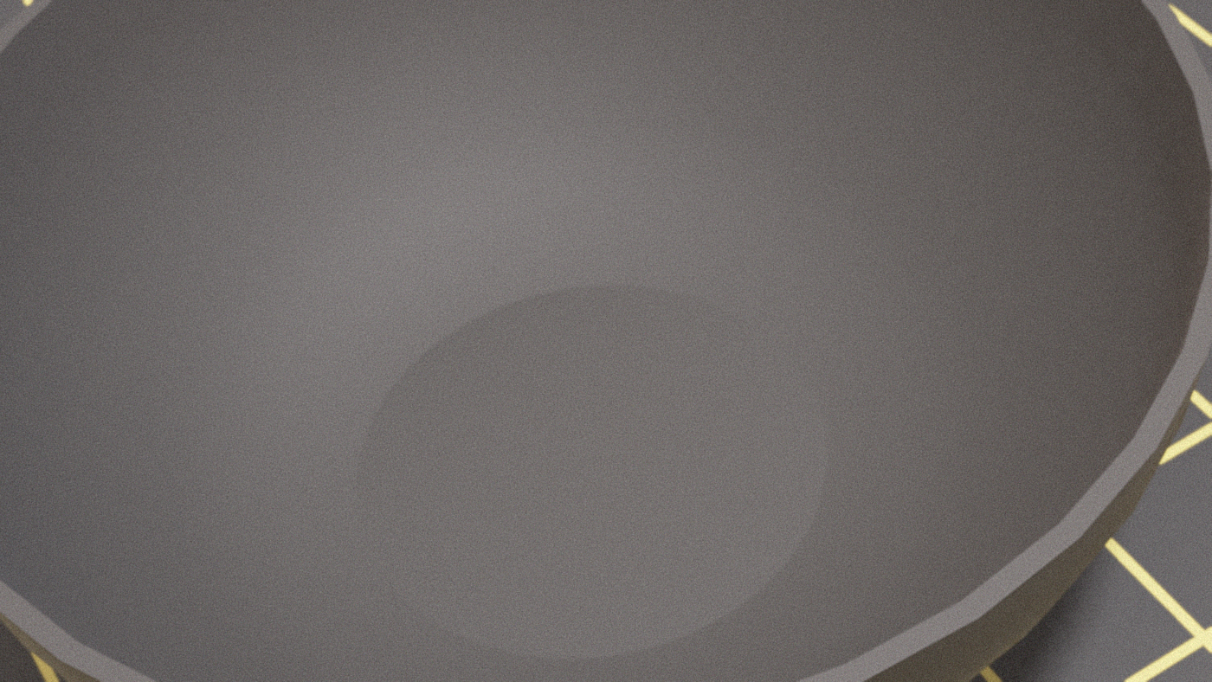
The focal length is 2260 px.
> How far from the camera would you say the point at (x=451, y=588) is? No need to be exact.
About 344 mm
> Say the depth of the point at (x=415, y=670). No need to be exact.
About 332 mm
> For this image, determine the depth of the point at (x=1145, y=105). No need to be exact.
About 325 mm
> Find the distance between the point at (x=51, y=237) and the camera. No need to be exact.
About 352 mm
